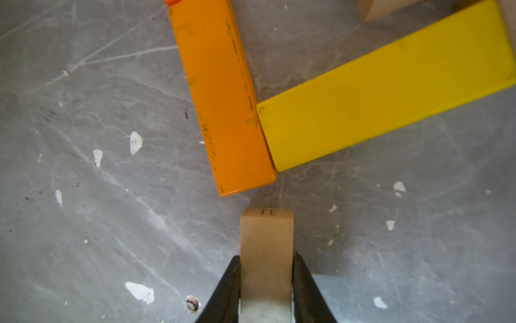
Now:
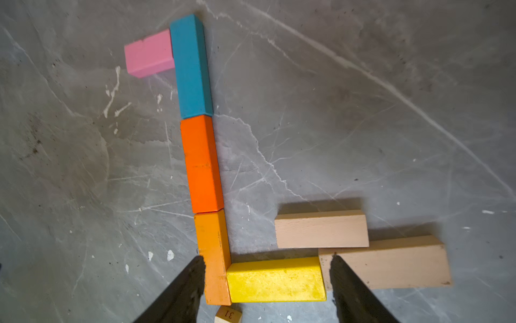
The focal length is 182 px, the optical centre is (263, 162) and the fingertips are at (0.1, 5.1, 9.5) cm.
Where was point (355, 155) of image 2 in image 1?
out of view
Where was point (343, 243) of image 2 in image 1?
out of view
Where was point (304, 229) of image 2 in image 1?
out of view
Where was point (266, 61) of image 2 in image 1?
out of view
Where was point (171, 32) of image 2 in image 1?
out of view
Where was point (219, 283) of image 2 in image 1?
[246, 138]
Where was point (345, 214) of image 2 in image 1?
out of view
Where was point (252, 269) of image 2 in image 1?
[317, 78]
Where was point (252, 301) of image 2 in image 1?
[326, 151]
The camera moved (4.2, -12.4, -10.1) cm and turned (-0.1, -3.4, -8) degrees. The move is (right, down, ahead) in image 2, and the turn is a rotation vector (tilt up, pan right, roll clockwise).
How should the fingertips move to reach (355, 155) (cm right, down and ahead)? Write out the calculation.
Match in image 1: out of view, so can't triangulate
Estimated depth ~ 15.9 cm
Right of the camera = (x - centre x) * depth / focal length = (355 - 263) * 15.9 / 182 = 8.0 cm
Down from the camera = (y - centre y) * depth / focal length = (155 - 162) * 15.9 / 182 = -0.6 cm
From the fingertips = (right, down, depth) - fingertips = (8.0, -0.6, 15.9) - (0.1, 5.1, 9.5) = (7.9, -5.7, 6.4) cm
Is that point where the fingertips would close? no
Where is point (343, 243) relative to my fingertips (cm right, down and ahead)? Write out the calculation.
Match in image 1: out of view, so can't triangulate
Estimated depth ~ 15.2 cm
Right of the camera ~ 6.7 cm
Down from the camera ~ 6.3 cm
From the fingertips = (right, down, depth) - fingertips = (6.7, 6.3, 15.2) - (0.1, 5.1, 9.5) = (6.6, 1.2, 5.7) cm
Is that point where the fingertips would close? no
